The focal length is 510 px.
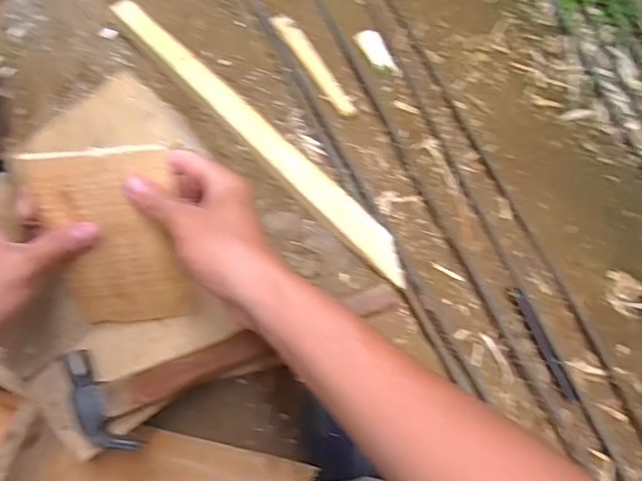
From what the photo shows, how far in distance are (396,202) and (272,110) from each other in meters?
0.18

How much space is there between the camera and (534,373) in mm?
577

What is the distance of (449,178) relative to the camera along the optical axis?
627 mm

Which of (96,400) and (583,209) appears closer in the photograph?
(96,400)

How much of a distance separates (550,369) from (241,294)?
0.41 metres

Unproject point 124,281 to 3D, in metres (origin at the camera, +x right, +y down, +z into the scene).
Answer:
(-0.160, 0.033, 0.416)

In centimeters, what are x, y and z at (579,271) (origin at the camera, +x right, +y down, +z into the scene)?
(29.7, 3.5, 58.6)

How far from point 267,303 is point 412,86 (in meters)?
0.44

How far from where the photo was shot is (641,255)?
0.61m

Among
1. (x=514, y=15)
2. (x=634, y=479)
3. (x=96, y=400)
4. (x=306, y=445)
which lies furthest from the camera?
(x=514, y=15)

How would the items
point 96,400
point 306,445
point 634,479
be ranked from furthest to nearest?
1. point 634,479
2. point 306,445
3. point 96,400

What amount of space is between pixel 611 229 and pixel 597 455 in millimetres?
257

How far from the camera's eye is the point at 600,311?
0.60m

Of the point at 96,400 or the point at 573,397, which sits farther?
the point at 573,397

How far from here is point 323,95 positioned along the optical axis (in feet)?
2.03

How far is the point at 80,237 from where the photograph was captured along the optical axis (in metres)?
0.37

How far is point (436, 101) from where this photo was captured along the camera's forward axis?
2.130ft

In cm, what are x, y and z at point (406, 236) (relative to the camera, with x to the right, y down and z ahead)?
(10.2, -0.5, 60.6)

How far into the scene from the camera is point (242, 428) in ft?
1.64

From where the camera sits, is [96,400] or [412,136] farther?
[412,136]

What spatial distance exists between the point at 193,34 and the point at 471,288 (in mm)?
439

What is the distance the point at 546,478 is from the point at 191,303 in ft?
0.97

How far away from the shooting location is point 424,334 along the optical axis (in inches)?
22.13
